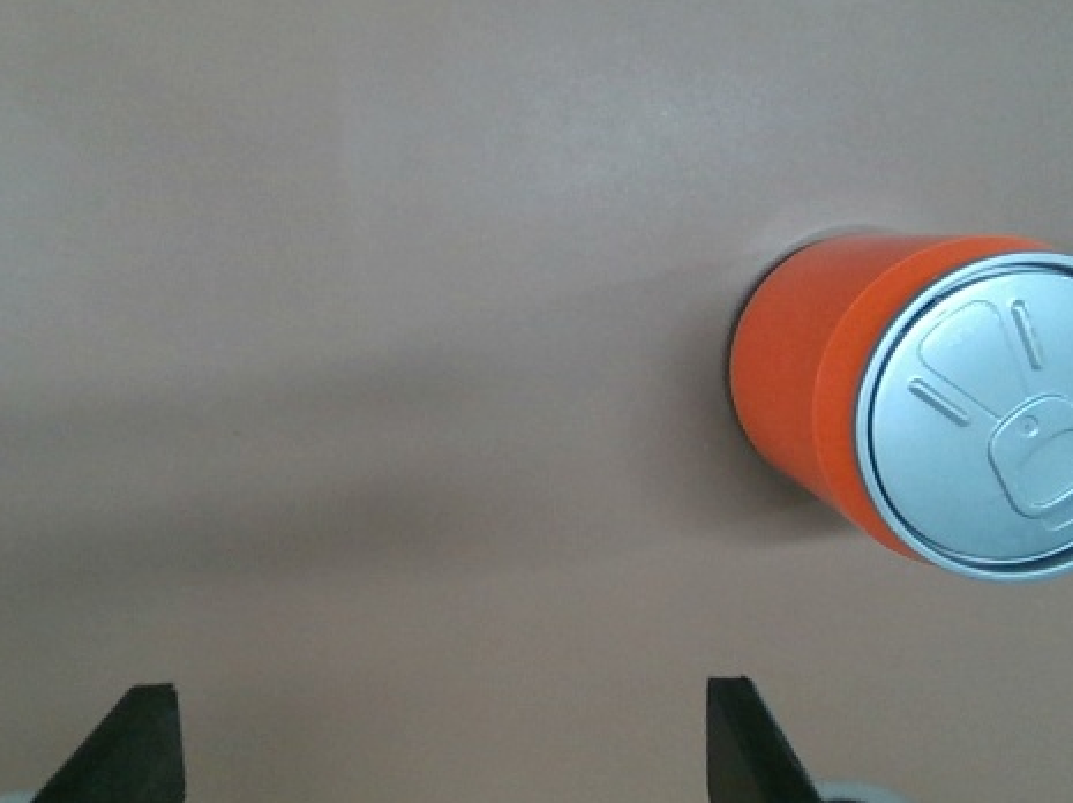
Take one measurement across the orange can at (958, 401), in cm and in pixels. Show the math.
True span ≈ 16.9 cm
Endpoints: (958, 236), (958, 571)
Apparent span = 571 − 236 = 335 px
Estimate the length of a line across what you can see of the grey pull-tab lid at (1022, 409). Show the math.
True span ≈ 16.3 cm
Endpoints: (1022, 254), (1022, 578)
Apparent span = 578 − 254 = 324 px
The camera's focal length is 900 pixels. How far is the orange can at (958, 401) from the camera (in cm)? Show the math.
Distance from the camera = focal length × true span ÷ apparent span = 900 × 16.9 ÷ 335 = 45.4 cm
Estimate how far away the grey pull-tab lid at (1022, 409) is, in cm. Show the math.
Distance from the camera = focal length × true span ÷ apparent span = 900 × 16.3 ÷ 324 = 45.3 cm
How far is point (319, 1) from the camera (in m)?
0.59
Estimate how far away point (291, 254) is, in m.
0.62
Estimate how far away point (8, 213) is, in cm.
61.5
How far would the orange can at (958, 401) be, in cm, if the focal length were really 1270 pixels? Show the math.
Distance from the camera = focal length × true span ÷ apparent span = 1270 × 16.9 ÷ 335 = 64.1 cm
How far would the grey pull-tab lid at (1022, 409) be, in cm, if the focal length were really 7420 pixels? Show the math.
Distance from the camera = focal length × true span ÷ apparent span = 7420 × 16.3 ÷ 324 = 373.3 cm
